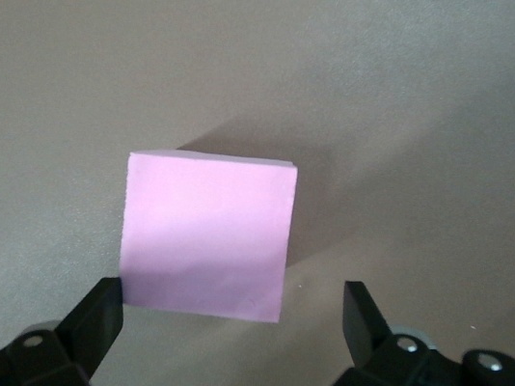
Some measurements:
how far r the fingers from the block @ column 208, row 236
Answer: Estimated at 1.7 inches.
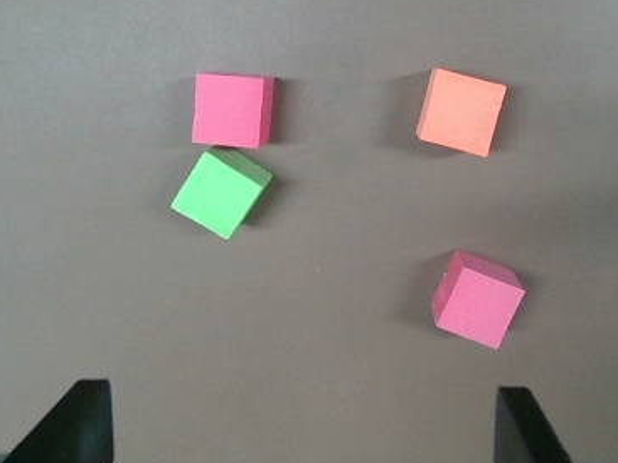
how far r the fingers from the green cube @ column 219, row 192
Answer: Estimated at 16.7 inches.
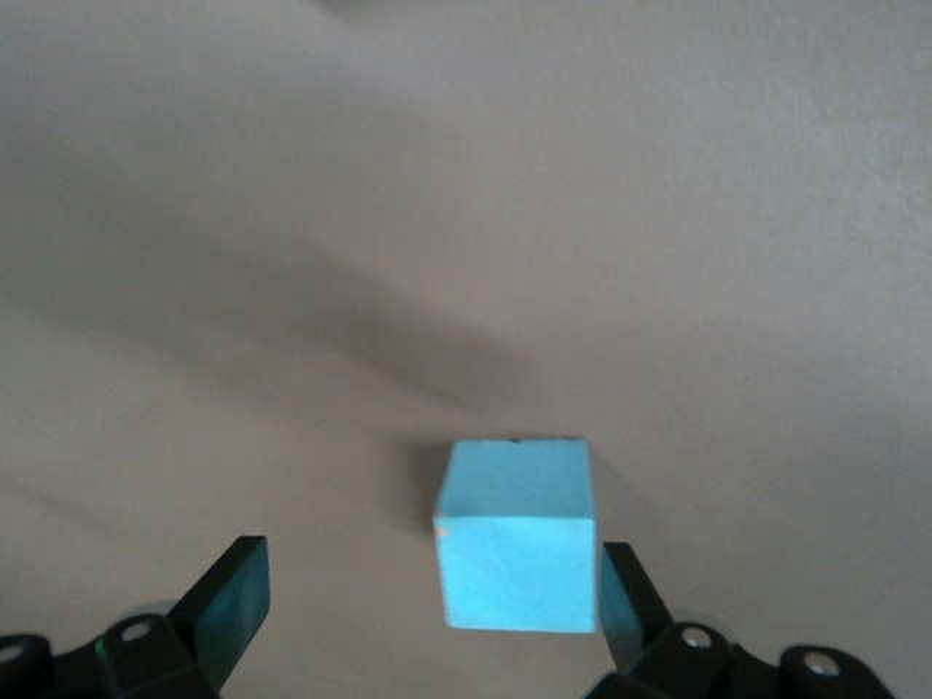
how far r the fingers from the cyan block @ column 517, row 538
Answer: Estimated at 2.1 inches.
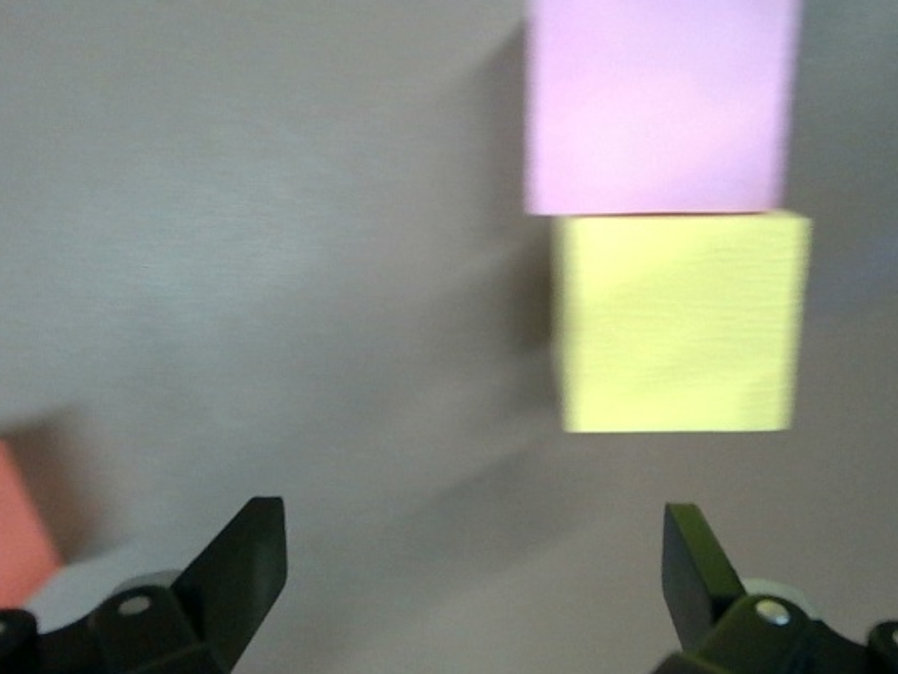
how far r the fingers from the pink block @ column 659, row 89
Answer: Estimated at 4.8 inches.
